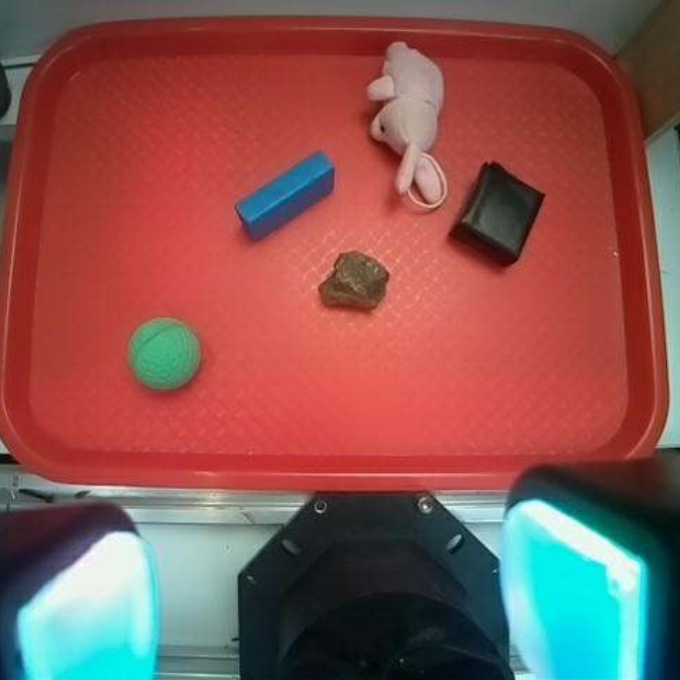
Is the width of the green dimpled ball above 100 mm? (Y/N) Answer: N
How much distance separates the camera from the jagged brown-grey rock, in mm? Number only. Answer: 261
How wide is the jagged brown-grey rock from the gripper's point of view, in mm? Number only. Answer: 33
please estimate depth for the wide red plastic tray
(Unit: mm) Number only. Answer: 280
How much does the blue rectangular block @ <284, 196> measure along its longest side, in mm? Number only. Answer: 62
10 mm: is the blue rectangular block @ <284, 196> wider than that? (Y/N) Answer: Y
camera to the pink plush rabbit distance pls
(Unit: mm) Number only. Answer: 266
